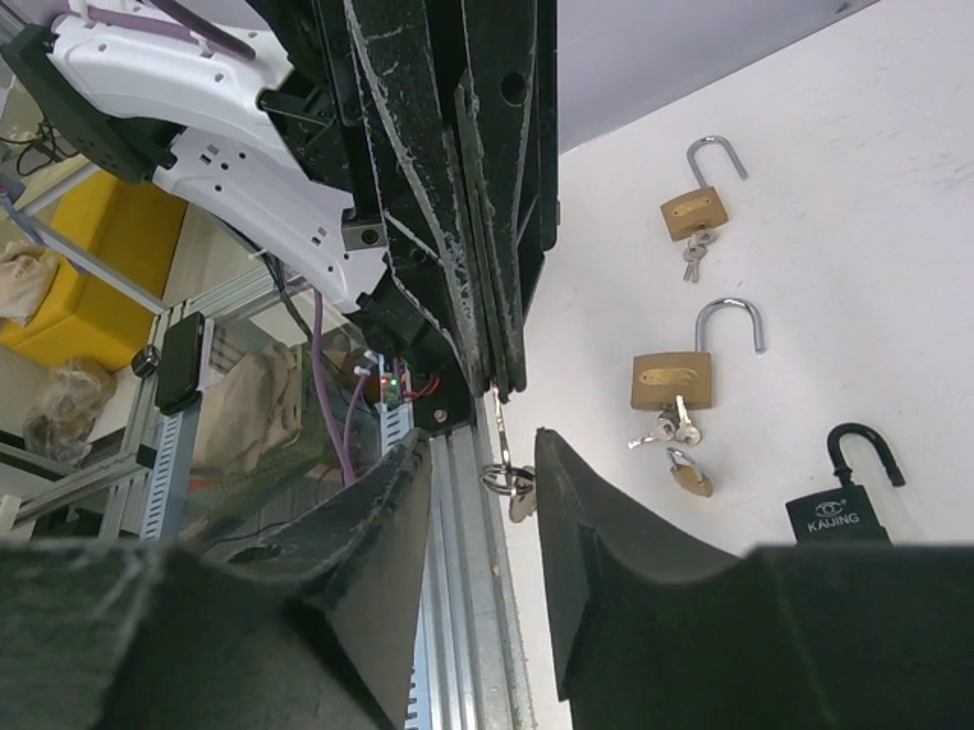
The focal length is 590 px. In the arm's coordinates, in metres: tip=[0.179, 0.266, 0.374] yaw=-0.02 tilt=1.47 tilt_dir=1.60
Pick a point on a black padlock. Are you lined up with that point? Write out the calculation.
Black padlock: pixel (840, 513)
Spot straight below the gripper: (704, 640)
Error right in the image ~ 0.108 m
Error up in the image ~ 0.069 m
Image right, in the arm's axes = (cos(yaw), sin(yaw)) = (cos(-0.02), sin(-0.02)) = (1.000, -0.020)
Image up, in the arm's axes = (-sin(yaw), cos(yaw)) = (0.020, 1.000)
Move = error right * image right + error up * image up = 0.108 * (1.000, -0.020) + 0.069 * (0.020, 1.000) = (0.109, 0.067) m
Goal = tip + move = (0.179, 0.266) + (0.109, 0.067) = (0.288, 0.333) m
Distance to move = sqrt(0.109**2 + 0.067**2) = 0.128 m
Lined up (within 0.02 m)? 0.128 >= 0.02, so no
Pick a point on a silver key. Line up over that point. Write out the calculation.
Silver key: pixel (688, 434)
Spot straight below the gripper: (704, 640)
Error right in the image ~ 0.018 m (measured in the arm's xy plane; from this camera angle, the point appears left of the landing spot)
Error up in the image ~ 0.157 m
Image right, in the arm's axes = (cos(yaw), sin(yaw)) = (cos(-0.02), sin(-0.02)) = (1.000, -0.020)
Image up, in the arm's axes = (-sin(yaw), cos(yaw)) = (0.020, 1.000)
Move = error right * image right + error up * image up = 0.018 * (1.000, -0.020) + 0.157 * (0.020, 1.000) = (0.021, 0.157) m
Goal = tip + move = (0.179, 0.266) + (0.021, 0.157) = (0.200, 0.423) m
Distance to move = sqrt(0.021**2 + 0.157**2) = 0.158 m
Lined up already (within 0.02 m)? 0.158 >= 0.02, so no
